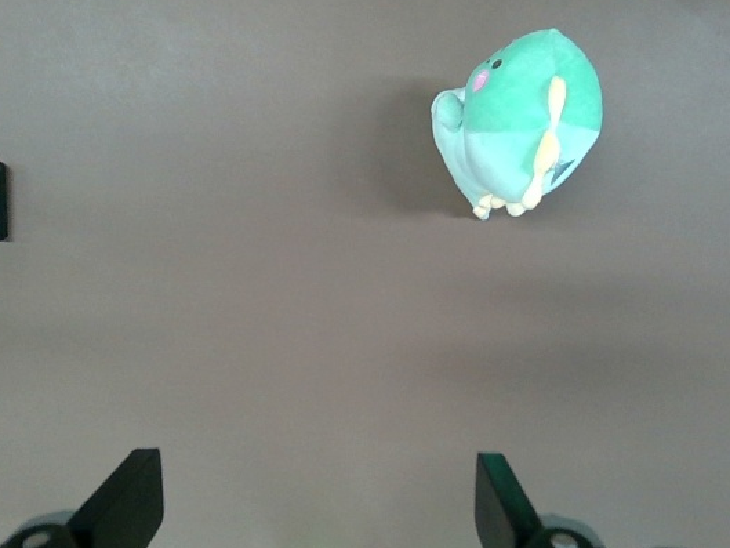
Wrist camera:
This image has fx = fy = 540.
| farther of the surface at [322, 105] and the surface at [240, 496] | surface at [240, 496] |
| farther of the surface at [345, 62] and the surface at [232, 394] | surface at [232, 394] |
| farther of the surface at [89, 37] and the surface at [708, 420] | surface at [708, 420] |
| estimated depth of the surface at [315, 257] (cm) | 58 |
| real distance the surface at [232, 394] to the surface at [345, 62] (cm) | 39 |
